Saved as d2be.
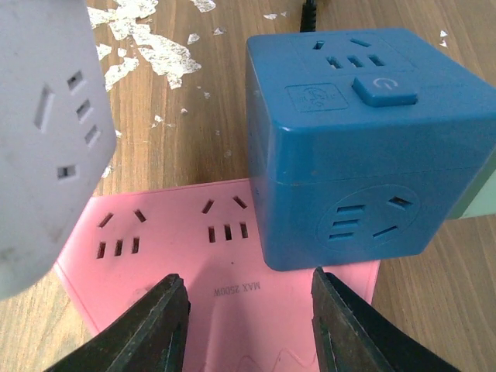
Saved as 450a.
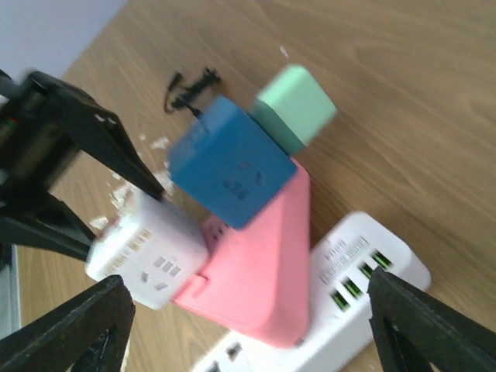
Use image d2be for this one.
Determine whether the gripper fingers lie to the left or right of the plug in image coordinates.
left
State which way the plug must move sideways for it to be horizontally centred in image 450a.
right
